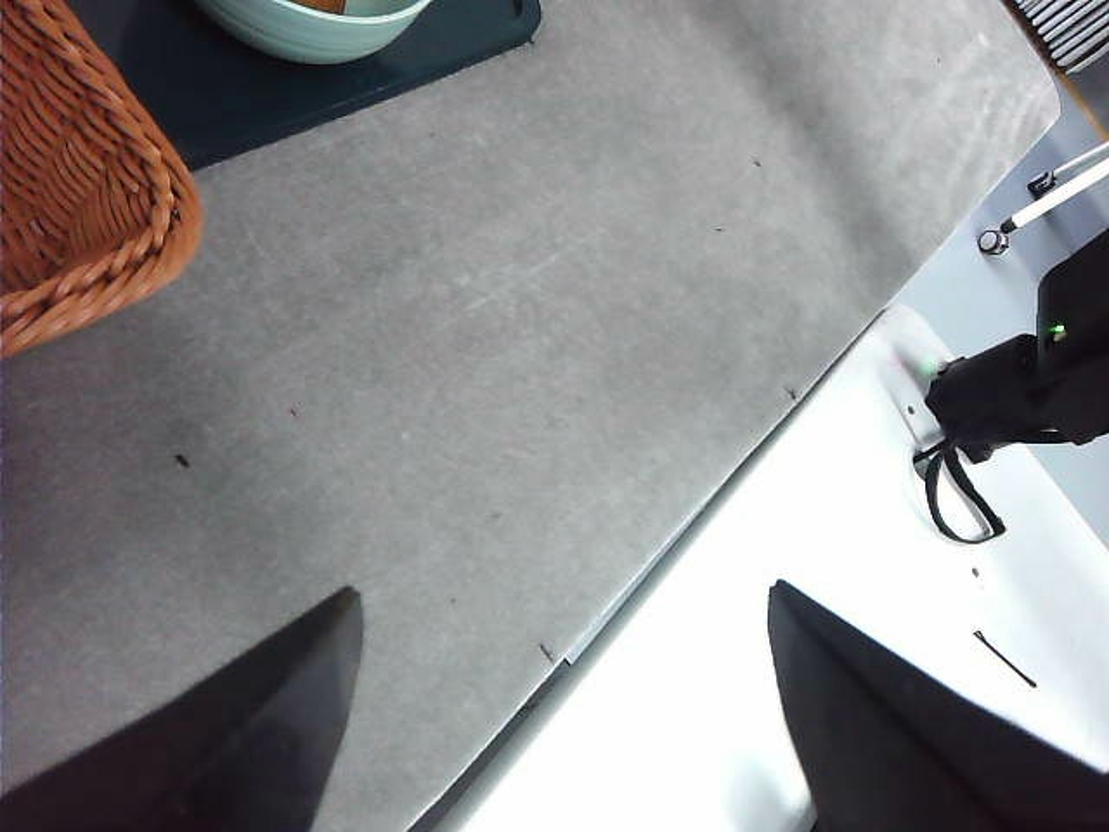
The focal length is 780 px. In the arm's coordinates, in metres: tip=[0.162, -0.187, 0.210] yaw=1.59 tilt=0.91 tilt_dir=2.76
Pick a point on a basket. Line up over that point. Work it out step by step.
Basket: at (101, 215)
Spot straight below the gripper: (325, 721)
Error right in the picture ≈ -0.101 m
Error up in the picture ≈ 0.147 m
Picture right, in the arm's axes = (cos(yaw), sin(yaw)) = (cos(1.59), sin(1.59)) = (-0.019, 1.000)
Picture up, in the arm's axes = (-sin(yaw), cos(yaw)) = (-1.000, -0.019)
Move = error right · picture right + error up · picture up = -0.101 · (-0.019, 1.000) + 0.147 · (-1.000, -0.019) = (-0.145, -0.104) m
New position = tip + move = (0.162, -0.187) + (-0.145, -0.104) = (0.017, -0.291) m
Length of the move = √((-0.145)² + (-0.104)²) = 0.178 m
Lined up to begin with (within 0.02 m)? 0.178 ≥ 0.02, so no
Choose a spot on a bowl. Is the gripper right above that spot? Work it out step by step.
Bowl: at (298, 33)
Spot straight below the gripper: (325, 721)
Error right in the picture ≈ -0.054 m
Error up in the picture ≈ 0.247 m
Picture right, in the arm's axes = (cos(yaw), sin(yaw)) = (cos(1.59), sin(1.59)) = (-0.019, 1.000)
Picture up, in the arm's axes = (-sin(yaw), cos(yaw)) = (-1.000, -0.019)
Move = error right · picture right + error up · picture up = -0.054 · (-0.019, 1.000) + 0.247 · (-1.000, -0.019) = (-0.246, -0.059) m
New position = tip + move = (0.162, -0.187) + (-0.246, -0.059) = (-0.084, -0.246) m
Length of the move = √((-0.246)² + (-0.059)²) = 0.253 m
Lined up (within 0.02 m)? 0.253 ≥ 0.02, so no
